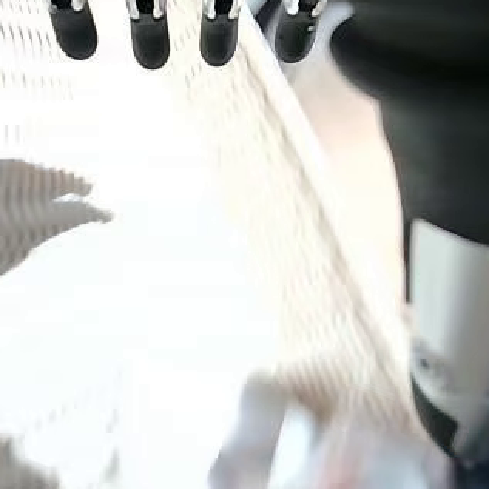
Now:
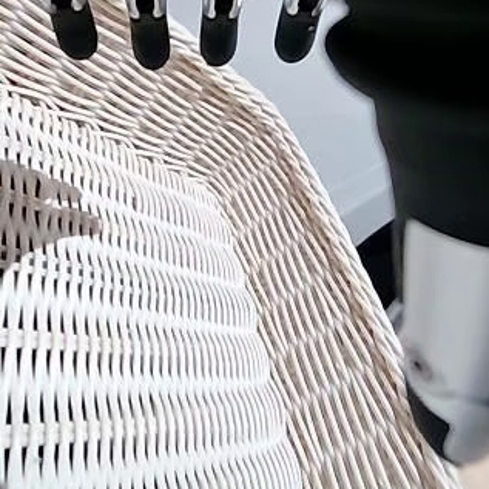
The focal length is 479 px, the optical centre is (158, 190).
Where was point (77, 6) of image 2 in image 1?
on the gripper
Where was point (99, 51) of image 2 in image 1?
out of view
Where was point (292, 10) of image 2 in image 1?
on the gripper
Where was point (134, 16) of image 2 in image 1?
on the gripper
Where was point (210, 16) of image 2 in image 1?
on the gripper
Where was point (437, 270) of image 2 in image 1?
on the gripper
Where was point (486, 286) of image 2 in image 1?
on the gripper
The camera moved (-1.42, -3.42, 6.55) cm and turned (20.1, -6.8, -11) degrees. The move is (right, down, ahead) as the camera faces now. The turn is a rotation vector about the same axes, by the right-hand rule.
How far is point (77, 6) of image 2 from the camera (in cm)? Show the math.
Same point in image 1: it moves with the camera, so can't triangulate
Depth by eye ≈ 13.0 cm
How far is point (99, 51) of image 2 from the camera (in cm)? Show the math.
Same point in image 1: out of view, so can't triangulate
Depth by eye ≈ 22.9 cm
